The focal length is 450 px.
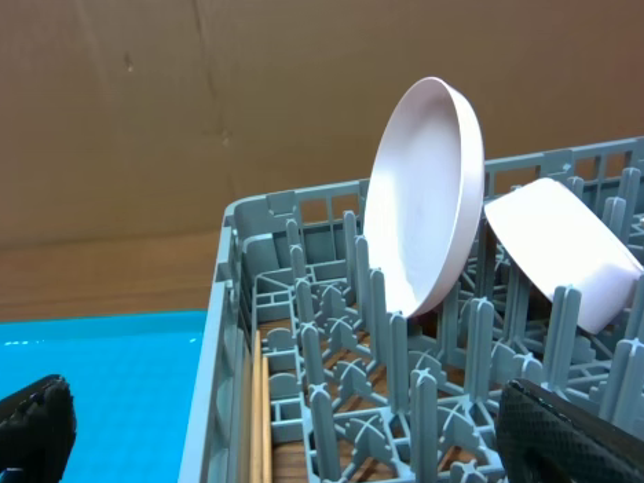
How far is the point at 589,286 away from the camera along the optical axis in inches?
11.40

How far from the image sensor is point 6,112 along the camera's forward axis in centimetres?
57.4

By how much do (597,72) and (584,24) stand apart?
0.194ft

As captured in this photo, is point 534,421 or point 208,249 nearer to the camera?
point 534,421

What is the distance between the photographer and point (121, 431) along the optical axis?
319 millimetres

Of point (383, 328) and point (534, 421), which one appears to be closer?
point (534, 421)

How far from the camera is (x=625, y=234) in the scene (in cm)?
40.0

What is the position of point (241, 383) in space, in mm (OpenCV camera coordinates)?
(-52, 91, 284)

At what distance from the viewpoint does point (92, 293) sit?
514mm

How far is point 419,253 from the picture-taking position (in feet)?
1.190

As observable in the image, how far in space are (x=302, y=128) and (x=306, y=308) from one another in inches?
10.86

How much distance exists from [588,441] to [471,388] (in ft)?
0.800

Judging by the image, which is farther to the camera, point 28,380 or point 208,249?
point 208,249

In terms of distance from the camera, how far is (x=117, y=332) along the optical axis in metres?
0.429

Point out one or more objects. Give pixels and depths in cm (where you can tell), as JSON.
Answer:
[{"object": "white plate", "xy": [425, 194], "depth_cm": 37.2}, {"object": "grey dish rack", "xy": [247, 256]}]

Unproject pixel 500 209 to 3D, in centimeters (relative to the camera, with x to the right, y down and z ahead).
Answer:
(12.6, -2.3, 33.0)

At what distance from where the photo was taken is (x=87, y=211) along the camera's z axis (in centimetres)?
63.8

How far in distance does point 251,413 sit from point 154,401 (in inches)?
4.07
